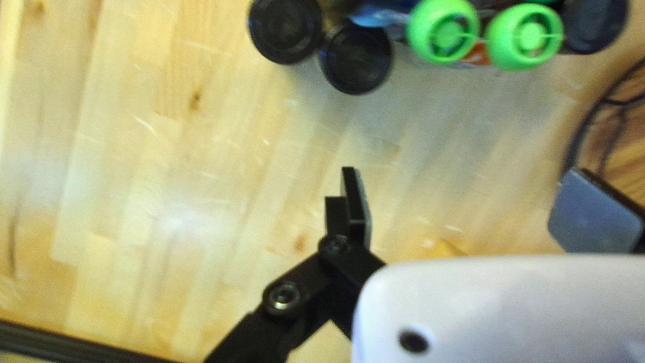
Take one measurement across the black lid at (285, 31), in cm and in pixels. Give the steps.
Actual size: about 4.1 cm
Endpoints: (249, 31), (321, 31)
Apparent size = 321 - 249 = 72 px
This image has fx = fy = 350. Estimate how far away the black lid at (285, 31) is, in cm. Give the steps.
Depth = focal length * actual size / apparent size = 350 * 4.1 / 72 = 19.9 cm
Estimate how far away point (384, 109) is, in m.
0.33
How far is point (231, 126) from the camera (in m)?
0.33
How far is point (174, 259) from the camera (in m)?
0.37
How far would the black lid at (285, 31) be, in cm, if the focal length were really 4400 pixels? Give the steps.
Depth = focal length * actual size / apparent size = 4400 * 4.1 / 72 = 250.6 cm
